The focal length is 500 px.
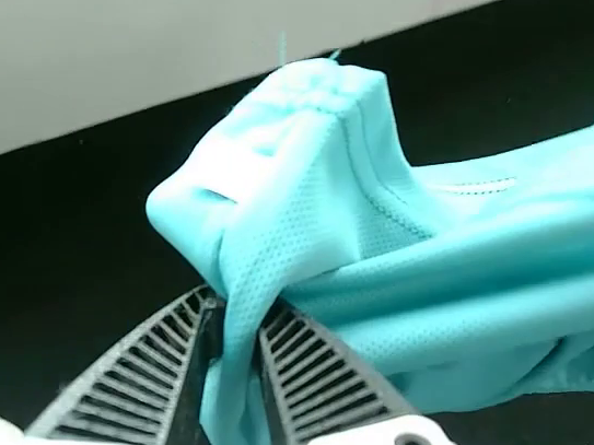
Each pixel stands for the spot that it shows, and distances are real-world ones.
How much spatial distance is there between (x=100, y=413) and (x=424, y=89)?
0.62 meters

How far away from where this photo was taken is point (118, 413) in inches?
3.42

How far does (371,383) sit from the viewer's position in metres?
0.09

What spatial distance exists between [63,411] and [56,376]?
41.7cm

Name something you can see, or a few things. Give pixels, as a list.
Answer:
- pale wall (102, 46)
- turquoise shirt (298, 188)

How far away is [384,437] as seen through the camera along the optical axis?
7.9 centimetres

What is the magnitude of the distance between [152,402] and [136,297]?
0.43 m

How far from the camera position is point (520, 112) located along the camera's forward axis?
24.06 inches

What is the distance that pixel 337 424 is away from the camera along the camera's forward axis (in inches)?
3.38

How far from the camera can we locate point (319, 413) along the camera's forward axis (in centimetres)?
8.9

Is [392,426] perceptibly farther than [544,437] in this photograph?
No

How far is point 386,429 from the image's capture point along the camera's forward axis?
3.17 inches

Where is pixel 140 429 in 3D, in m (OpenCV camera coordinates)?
(-0.027, 0.035, 0.084)

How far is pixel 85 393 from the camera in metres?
0.09

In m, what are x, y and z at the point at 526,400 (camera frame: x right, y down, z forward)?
(0.182, 0.142, 0.405)

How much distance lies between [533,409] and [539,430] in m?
0.02

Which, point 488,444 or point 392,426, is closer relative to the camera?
point 392,426
